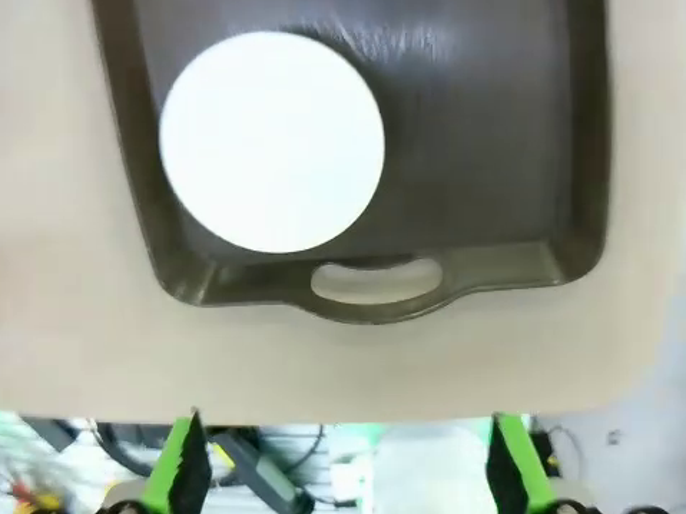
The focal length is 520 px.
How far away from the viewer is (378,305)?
0.32 meters

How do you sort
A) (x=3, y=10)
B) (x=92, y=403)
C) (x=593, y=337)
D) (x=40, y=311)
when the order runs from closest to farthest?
(x=3, y=10)
(x=593, y=337)
(x=40, y=311)
(x=92, y=403)

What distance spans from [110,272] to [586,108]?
0.34 meters

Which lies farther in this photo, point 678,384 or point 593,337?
point 678,384

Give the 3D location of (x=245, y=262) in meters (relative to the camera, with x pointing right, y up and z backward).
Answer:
(-0.066, -0.004, -0.348)

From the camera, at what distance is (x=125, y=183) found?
12.97 inches

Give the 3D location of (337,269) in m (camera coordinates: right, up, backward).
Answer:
(-0.004, -0.008, -0.341)

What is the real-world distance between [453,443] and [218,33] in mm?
478

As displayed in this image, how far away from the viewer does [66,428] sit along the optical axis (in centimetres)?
64.6

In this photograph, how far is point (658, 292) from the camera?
33.3 centimetres

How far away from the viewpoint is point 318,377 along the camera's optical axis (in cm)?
38.6

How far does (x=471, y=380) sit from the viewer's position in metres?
0.38

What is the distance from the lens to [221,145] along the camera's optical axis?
25.6 cm

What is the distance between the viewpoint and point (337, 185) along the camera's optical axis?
0.854 feet

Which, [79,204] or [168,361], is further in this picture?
[168,361]

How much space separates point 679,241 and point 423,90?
8.37 inches

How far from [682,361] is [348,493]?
1377 mm
